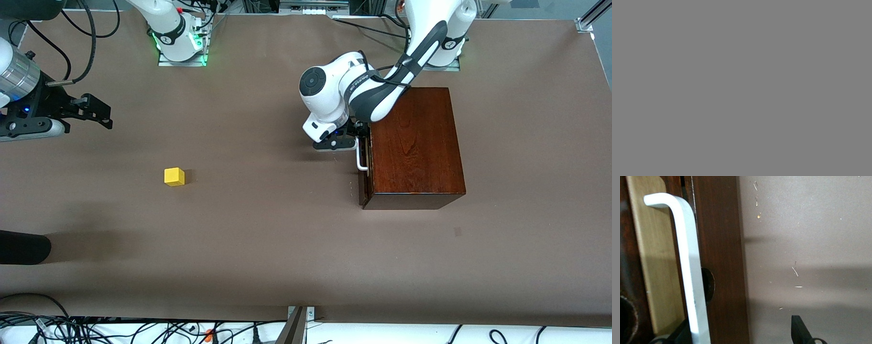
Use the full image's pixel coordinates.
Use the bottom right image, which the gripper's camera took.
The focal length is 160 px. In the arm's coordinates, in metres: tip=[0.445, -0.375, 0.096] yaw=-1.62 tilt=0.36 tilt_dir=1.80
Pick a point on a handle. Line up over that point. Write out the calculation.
Handle: at (688, 269)
Where the gripper would land: (769, 285)
Gap right in the image ≈ -0.017 m
Gap up in the image ≈ 0.064 m
Image right, in the arm's axes = (cos(yaw), sin(yaw)) = (cos(-1.62), sin(-1.62)) = (-0.049, -0.999)
Image up, in the arm's axes = (-sin(yaw), cos(yaw)) = (0.999, -0.049)
Move = gap right × image right + gap up × image up = -0.017 × (-0.049, -0.999) + 0.064 × (0.999, -0.049) = (0.065, 0.014) m
Target = tip + move = (0.445, -0.375) + (0.065, 0.014) = (0.510, -0.361) m
Length of the move = √(0.065² + 0.014²) = 0.066 m
Already lined up (within 0.02 m)? 0.066 ≥ 0.02, so no
